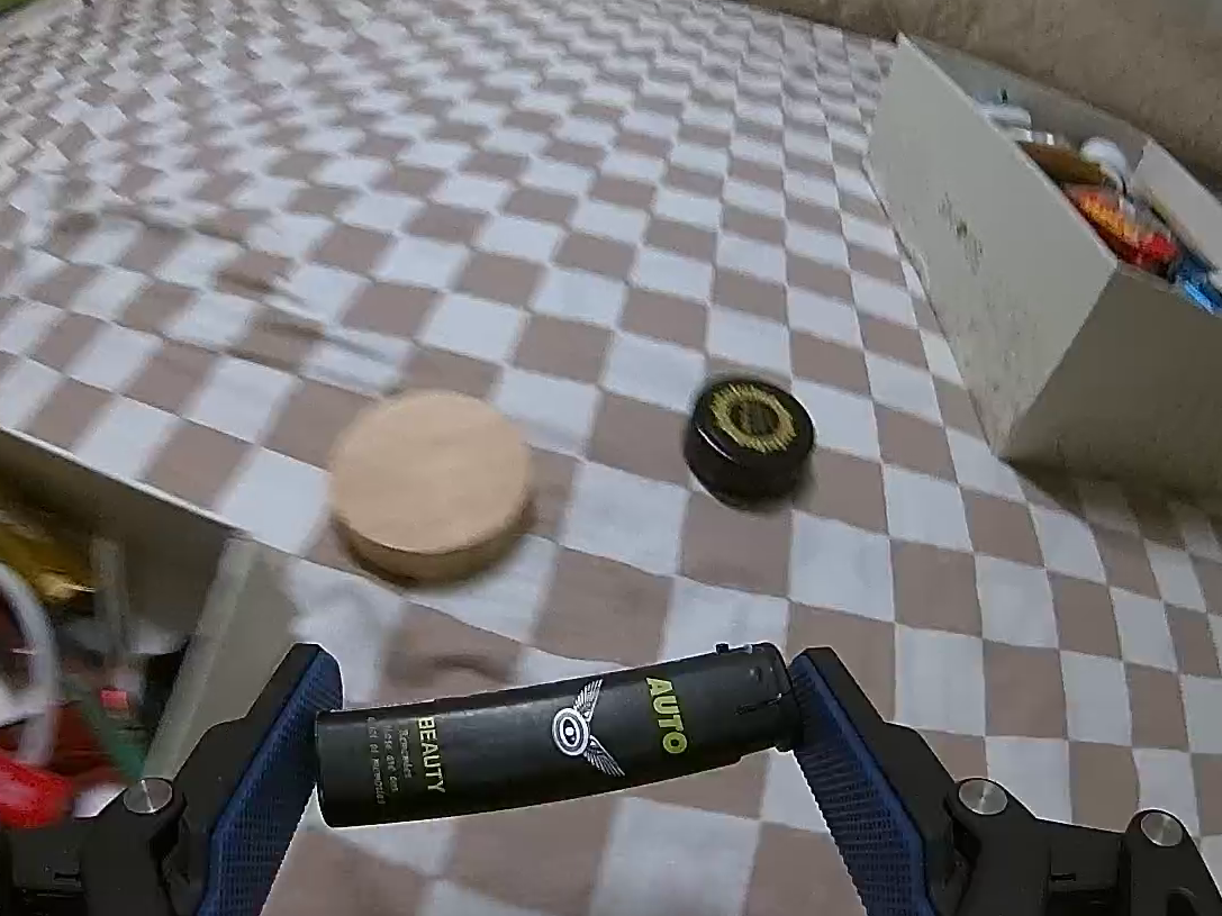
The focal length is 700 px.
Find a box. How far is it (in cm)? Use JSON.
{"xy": [1093, 366], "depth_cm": 23.6}
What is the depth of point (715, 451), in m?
0.253
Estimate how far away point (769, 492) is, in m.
0.260
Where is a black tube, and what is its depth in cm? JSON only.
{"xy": [612, 732], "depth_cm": 9.5}
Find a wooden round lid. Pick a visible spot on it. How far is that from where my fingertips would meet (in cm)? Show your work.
Where the fingertips would meet: at (569, 667), depth ~ 12.9 cm
Wooden round lid: at (431, 478), depth ~ 23.9 cm
Ahead = object depth - fingertip depth = 23.9 - 12.9 = 11.0 cm
Right of the fingertips ~ -4.7 cm
Down from the fingertips ~ -3.5 cm
Straight-line distance = sqrt(ahead**2 + right**2 + down**2) = sqrt(11.0**2 + (-4.7)**2 + (-3.5)**2) = 12.5 cm
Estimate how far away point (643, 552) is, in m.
0.243
